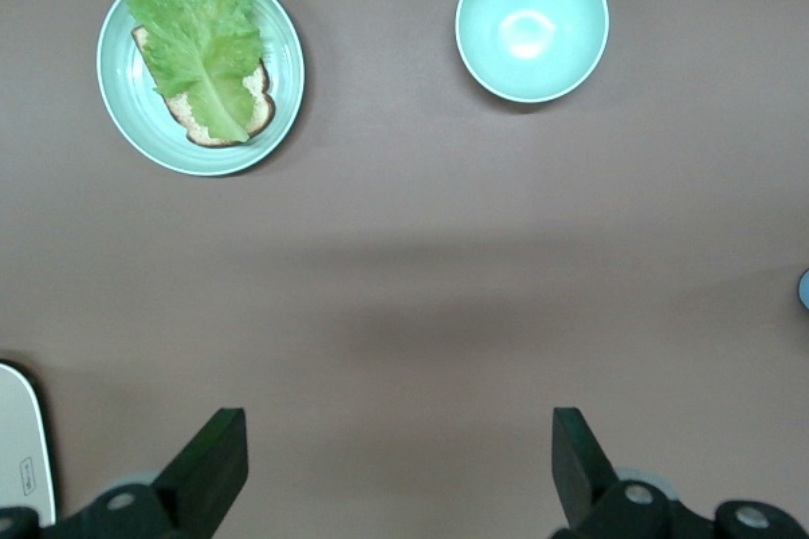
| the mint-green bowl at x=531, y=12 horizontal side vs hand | right |
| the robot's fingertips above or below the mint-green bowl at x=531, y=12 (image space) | below |
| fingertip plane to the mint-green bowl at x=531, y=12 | 35.8 cm |
